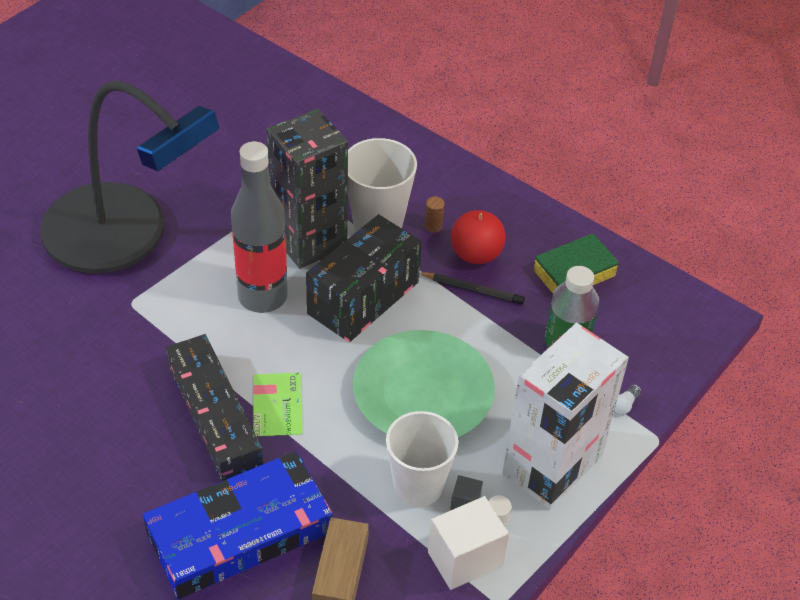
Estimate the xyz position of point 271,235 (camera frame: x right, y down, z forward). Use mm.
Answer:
(-143, -72, 1477)

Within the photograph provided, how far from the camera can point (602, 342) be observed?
1.33 metres

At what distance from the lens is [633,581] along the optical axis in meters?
2.14

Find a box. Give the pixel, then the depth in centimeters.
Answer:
(563, 414), 128.3 centimeters

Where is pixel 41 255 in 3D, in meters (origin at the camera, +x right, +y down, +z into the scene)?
(-0.438, -0.054, 1.617)

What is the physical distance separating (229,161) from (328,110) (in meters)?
0.17

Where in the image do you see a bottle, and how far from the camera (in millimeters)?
[572,304], 1466 millimeters

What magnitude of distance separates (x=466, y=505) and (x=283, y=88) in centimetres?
75.3

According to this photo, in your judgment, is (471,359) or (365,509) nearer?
(365,509)

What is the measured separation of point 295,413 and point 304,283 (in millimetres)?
195

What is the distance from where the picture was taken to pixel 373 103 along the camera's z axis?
71.91 inches

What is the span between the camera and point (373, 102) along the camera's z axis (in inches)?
71.97

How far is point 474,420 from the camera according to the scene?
1457 mm

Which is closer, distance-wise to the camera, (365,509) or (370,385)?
(365,509)

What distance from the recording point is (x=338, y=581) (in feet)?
4.27

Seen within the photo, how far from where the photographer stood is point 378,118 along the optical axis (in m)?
1.81

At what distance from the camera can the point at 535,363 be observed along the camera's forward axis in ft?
4.29

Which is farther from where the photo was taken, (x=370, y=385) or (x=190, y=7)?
(x=190, y=7)

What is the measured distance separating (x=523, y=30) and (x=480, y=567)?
1.98 metres
